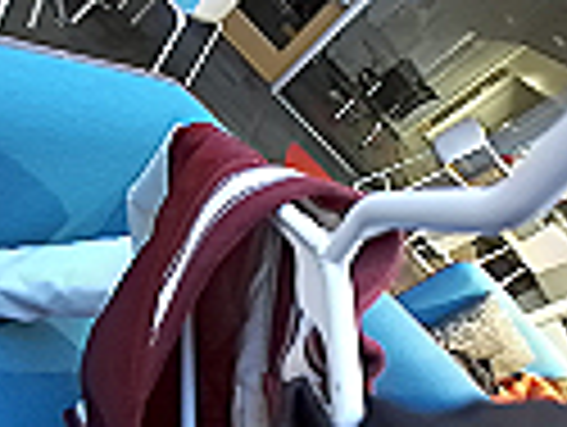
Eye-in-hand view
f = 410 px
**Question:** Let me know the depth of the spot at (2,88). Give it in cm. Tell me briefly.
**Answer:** Depth: 41.3 cm.

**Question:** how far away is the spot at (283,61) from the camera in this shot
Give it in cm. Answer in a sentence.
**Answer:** I'd estimate 337.8 cm.

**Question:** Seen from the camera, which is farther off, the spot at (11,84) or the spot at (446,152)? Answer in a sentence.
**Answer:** The spot at (446,152) is further away.

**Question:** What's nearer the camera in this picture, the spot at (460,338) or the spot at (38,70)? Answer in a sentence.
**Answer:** The spot at (38,70) is nearer the lens.

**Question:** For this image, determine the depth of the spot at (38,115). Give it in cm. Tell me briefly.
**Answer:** Depth: 46.1 cm.

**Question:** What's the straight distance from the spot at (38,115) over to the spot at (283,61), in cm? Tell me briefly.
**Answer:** Roughly 313.9 cm.

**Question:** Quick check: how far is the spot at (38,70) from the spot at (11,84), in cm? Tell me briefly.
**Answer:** Estimated: 3.7 cm.

